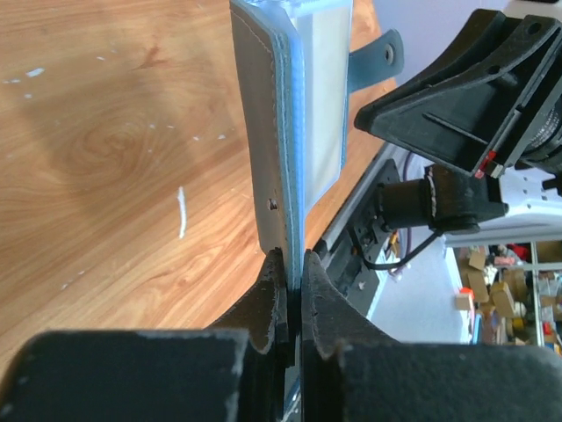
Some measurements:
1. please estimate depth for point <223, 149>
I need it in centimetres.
28.9cm or so.
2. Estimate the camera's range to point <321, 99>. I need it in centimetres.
Point <321, 99> sits about 16.8cm away.
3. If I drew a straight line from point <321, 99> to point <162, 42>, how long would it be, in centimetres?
Estimated: 14.4cm.
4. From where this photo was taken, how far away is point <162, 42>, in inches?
Somewhere near 10.0in.
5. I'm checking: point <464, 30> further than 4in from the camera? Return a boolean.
true
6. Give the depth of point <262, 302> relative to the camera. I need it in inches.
Depth: 3.7in.
